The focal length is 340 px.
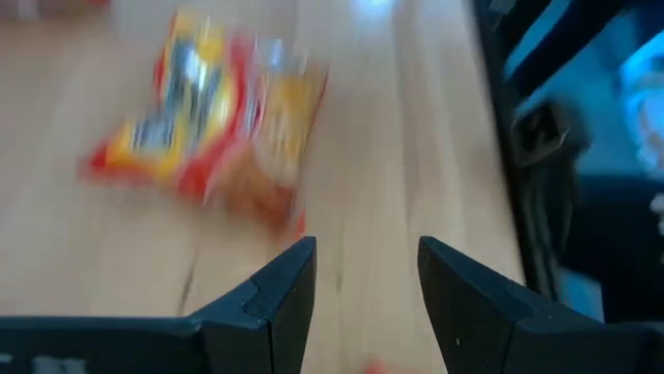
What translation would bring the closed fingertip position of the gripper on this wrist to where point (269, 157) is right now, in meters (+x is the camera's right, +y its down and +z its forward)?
(-0.049, -0.039, 0.091)

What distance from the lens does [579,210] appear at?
0.939 feet

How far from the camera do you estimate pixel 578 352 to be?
0.044m

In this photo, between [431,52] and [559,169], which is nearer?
[559,169]

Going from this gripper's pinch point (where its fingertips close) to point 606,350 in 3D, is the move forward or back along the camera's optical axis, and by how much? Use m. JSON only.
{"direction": "back", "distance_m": 0.069}

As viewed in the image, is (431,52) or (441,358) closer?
(441,358)

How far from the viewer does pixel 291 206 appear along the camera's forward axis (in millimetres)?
225

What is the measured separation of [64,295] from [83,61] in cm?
15.8

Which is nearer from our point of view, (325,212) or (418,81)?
(325,212)

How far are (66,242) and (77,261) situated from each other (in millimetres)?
13

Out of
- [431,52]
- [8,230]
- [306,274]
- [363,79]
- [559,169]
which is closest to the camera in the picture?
[306,274]

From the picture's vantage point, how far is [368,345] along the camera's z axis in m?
0.204

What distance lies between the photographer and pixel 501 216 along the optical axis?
0.893 ft

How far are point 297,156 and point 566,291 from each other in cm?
22.7

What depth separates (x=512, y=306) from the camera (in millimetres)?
62

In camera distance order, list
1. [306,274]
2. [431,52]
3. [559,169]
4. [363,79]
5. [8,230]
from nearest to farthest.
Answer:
1. [306,274]
2. [8,230]
3. [559,169]
4. [363,79]
5. [431,52]

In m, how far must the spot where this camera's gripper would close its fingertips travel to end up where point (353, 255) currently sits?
0.118

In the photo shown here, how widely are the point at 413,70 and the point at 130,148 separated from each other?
24.5 centimetres

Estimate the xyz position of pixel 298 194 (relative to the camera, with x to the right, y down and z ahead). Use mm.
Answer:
(-25, 3, 233)

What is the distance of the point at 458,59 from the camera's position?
1.111 feet

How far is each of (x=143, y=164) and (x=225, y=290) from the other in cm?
8.3

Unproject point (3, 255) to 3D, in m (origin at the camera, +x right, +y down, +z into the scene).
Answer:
(-0.173, 0.034, 0.174)

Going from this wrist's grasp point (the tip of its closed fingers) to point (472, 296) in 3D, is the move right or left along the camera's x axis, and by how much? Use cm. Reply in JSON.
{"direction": "right", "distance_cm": 1.9}

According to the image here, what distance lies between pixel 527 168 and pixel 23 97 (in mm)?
364

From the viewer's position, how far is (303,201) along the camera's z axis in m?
0.232

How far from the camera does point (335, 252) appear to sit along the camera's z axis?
8.77 inches

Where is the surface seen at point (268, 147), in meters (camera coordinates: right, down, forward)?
(-0.040, -0.026, 0.203)
